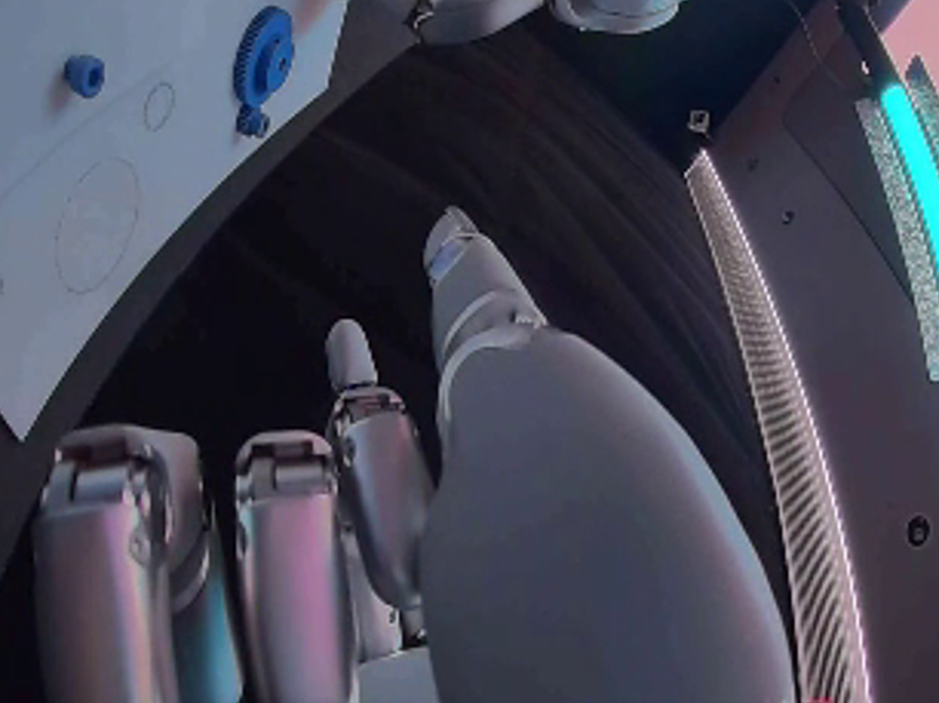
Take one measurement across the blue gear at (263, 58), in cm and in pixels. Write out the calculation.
True size: about 7.6 cm
Edges: (243, 133), (278, 9)
Size in the image = sqrt((278 - 243)^2 + (133 - 9)^2) = 129 px
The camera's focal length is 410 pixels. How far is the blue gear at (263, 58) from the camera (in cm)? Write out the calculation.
Distance = focal length * true size / size in the image = 410 * 7.6 / 129 = 24.2 cm
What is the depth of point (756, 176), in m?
2.079
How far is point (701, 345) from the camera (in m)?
1.485
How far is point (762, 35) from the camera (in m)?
2.109
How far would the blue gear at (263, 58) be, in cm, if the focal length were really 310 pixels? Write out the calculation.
Distance = focal length * true size / size in the image = 310 * 7.6 / 129 = 18.3 cm
